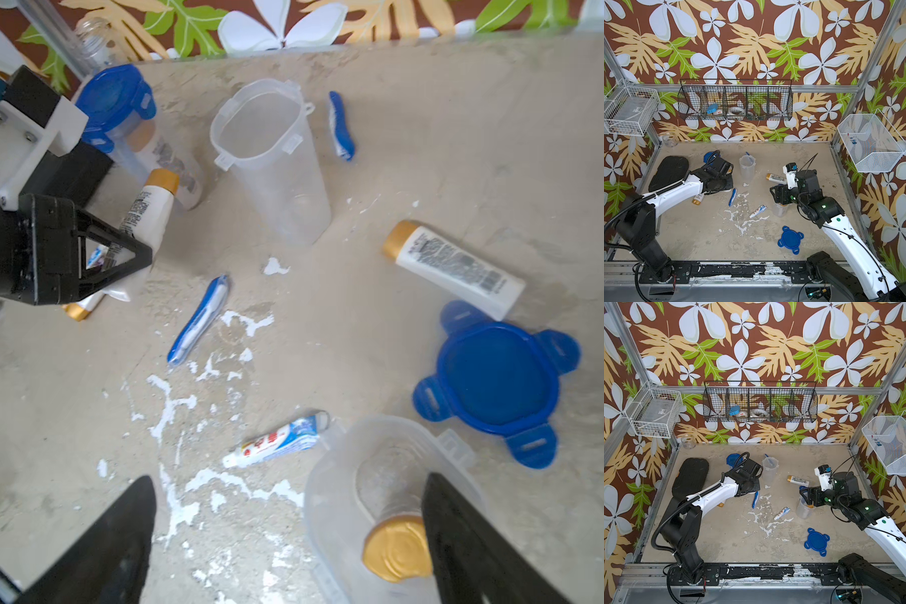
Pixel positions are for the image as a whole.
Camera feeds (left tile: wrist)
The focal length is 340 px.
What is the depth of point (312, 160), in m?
0.298
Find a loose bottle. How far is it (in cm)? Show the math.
Pixel: (453, 272)
Endpoints: (441, 287), (463, 249)
Span in the image = √((463 − 441)² + (287 − 249)²) = 44 px
Real span ≈ 3.6 cm
Distance = focal length × real span / span in the image = 340 × 3.6 / 44 = 27.8 cm
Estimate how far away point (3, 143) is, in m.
0.230
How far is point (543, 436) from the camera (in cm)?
25.1
